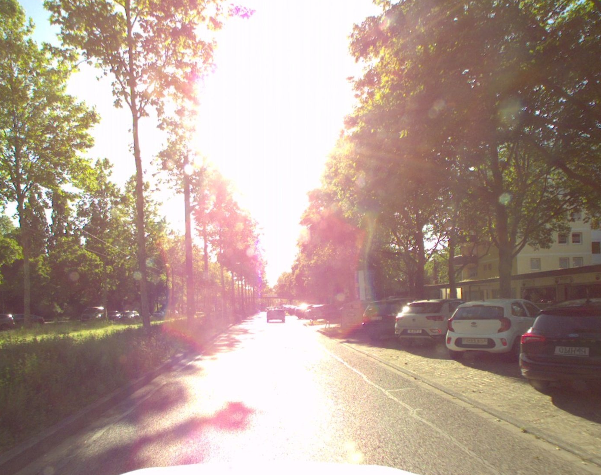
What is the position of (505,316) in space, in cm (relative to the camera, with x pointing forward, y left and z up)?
(1016, -474, -186)

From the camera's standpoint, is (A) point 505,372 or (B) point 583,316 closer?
(B) point 583,316

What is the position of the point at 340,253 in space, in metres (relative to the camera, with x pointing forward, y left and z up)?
(47.00, -4.25, -1.91)

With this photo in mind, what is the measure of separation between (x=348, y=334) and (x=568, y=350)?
1482cm

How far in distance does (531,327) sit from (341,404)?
3262 mm

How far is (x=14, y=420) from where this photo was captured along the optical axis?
4.19 meters

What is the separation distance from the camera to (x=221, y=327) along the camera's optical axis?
25.6 metres

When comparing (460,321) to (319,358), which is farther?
(319,358)

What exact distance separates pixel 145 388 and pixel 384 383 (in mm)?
4661

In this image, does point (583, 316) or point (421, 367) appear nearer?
point (583, 316)

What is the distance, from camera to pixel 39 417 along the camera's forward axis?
452cm

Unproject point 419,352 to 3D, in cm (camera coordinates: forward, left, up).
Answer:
(1254, -350, -341)

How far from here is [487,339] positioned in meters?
10.0

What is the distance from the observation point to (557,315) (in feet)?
22.3

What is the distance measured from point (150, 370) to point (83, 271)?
46.3 metres

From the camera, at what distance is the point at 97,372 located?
6.72 metres

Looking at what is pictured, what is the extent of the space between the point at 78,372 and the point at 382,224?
96.6 feet

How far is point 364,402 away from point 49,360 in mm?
5416

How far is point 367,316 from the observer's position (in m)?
16.9

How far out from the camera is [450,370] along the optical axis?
9.28m

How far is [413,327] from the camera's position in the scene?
44.0 ft

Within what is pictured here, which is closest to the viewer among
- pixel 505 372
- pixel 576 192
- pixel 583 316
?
pixel 583 316

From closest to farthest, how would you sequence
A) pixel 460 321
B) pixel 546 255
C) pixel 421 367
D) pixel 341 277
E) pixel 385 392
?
1. pixel 385 392
2. pixel 421 367
3. pixel 460 321
4. pixel 546 255
5. pixel 341 277
